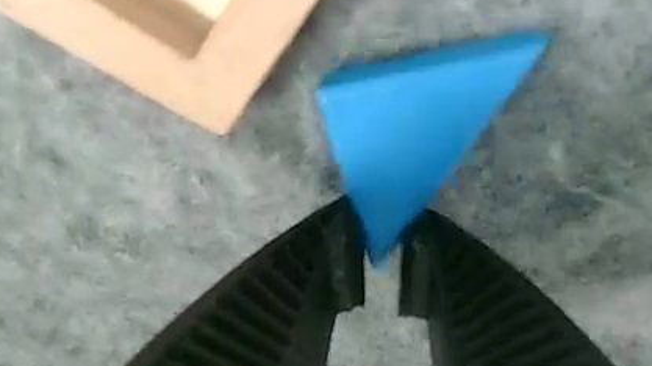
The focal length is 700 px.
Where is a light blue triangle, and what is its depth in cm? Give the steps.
Position in the image: (422, 116)
Opposite edges: (348, 61), (465, 150)
Span in pixels = √((465 - 348)² + (150 - 61)²) = 147 px
True span ≈ 2.3 cm
Depth = focal length · true span / span in pixels = 700 · 2.3 / 147 = 11.0 cm
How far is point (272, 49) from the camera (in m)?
0.100
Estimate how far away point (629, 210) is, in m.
0.119
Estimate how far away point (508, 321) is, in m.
0.097
